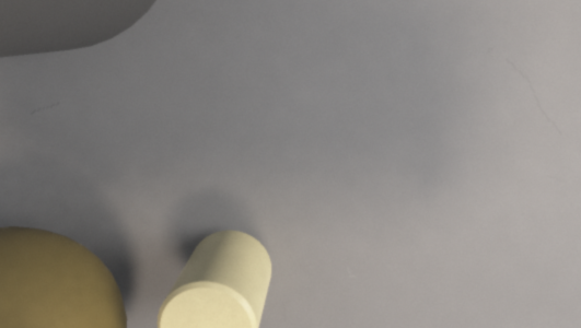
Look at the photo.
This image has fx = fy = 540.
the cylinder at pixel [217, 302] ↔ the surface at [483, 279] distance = 9.5 centimeters.
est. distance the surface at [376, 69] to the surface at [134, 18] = 7.6 centimeters.
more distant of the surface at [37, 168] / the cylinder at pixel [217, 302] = The surface at [37, 168].
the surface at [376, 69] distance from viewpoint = 17.1 centimeters.
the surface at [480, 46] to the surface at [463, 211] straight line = 5.5 centimeters.
